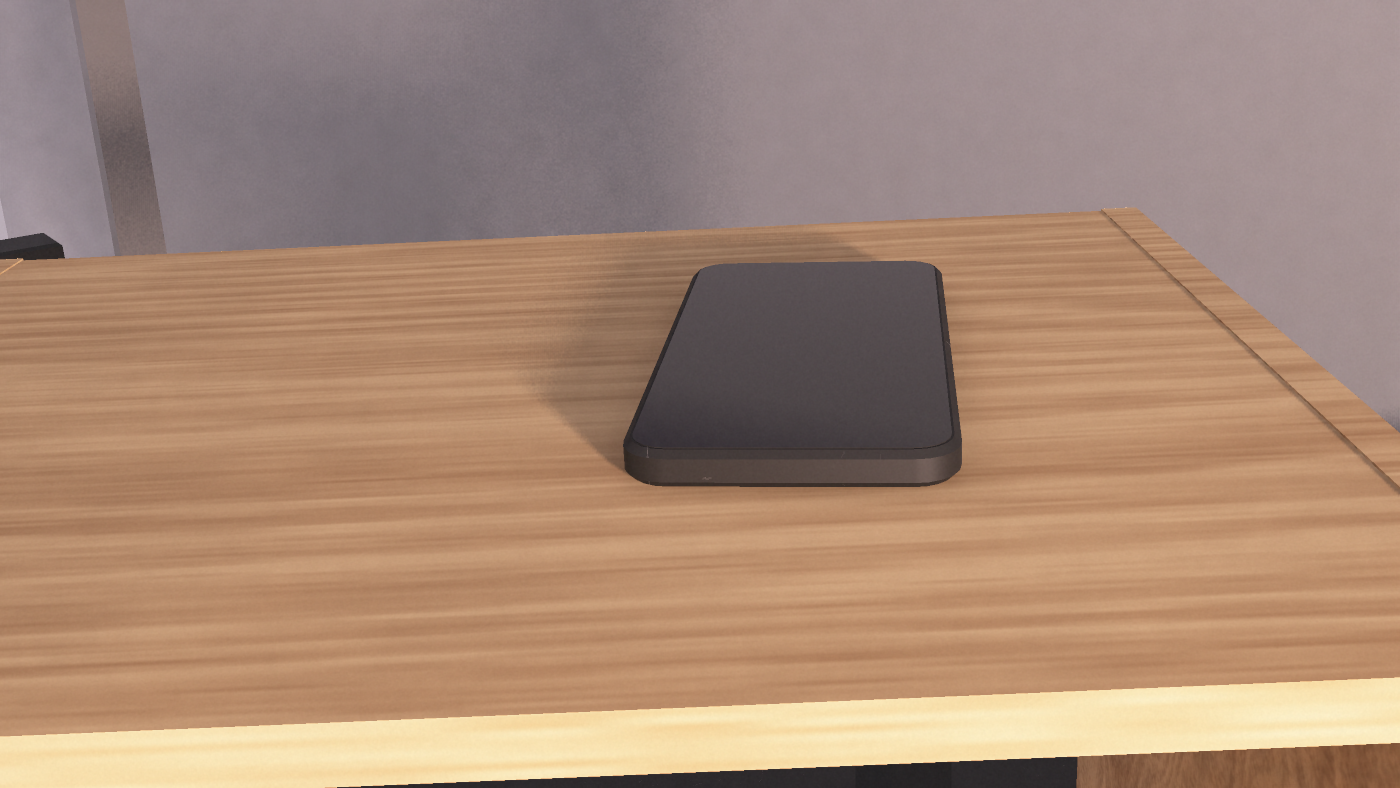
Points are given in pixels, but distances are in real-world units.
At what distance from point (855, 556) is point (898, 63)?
2803 millimetres

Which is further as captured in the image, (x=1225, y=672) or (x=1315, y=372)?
(x=1315, y=372)

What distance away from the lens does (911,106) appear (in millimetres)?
2990

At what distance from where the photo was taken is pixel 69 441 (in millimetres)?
349

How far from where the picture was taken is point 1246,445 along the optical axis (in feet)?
1.036

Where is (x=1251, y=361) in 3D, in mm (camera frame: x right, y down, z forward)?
(129, -8, 363)

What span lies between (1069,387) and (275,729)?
0.646 ft

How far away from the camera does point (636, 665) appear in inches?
9.60

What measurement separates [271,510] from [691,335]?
113mm

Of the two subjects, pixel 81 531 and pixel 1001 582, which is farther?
pixel 81 531

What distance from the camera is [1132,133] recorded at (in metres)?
2.769

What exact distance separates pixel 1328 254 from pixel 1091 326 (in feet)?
8.086

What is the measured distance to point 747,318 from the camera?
15.17 inches

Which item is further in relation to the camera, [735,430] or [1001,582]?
[735,430]

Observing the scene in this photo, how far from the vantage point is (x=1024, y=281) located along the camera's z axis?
1.423 feet

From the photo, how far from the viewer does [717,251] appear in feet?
1.575

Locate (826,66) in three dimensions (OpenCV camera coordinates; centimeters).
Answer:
(24.9, -64.6, 306.4)
